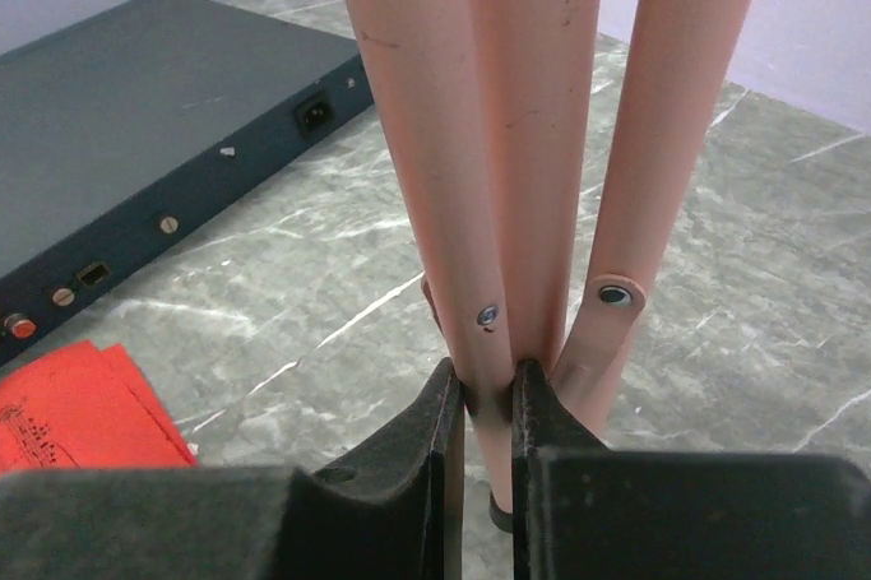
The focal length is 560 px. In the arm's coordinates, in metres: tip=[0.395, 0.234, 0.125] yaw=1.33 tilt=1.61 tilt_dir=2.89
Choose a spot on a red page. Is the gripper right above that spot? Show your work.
Red page: at (64, 417)
Spot straight below the gripper: (522, 527)
Error right in the image ≈ -0.231 m
Error up in the image ≈ 0.057 m
Image right, in the arm's axes = (cos(yaw), sin(yaw)) = (cos(1.33), sin(1.33)) = (0.238, 0.971)
Image up, in the arm's axes = (-sin(yaw), cos(yaw)) = (-0.971, 0.238)
Move = error right × image right + error up × image up = -0.231 × (0.238, 0.971) + 0.057 × (-0.971, 0.238) = (-0.110, -0.211) m
New position = tip + move = (0.395, 0.234) + (-0.110, -0.211) = (0.285, 0.023) m
Length of the move = √((-0.110)² + (-0.211)²) = 0.238 m
Lined up (within 0.02 m)? 0.238 ≥ 0.02, so no
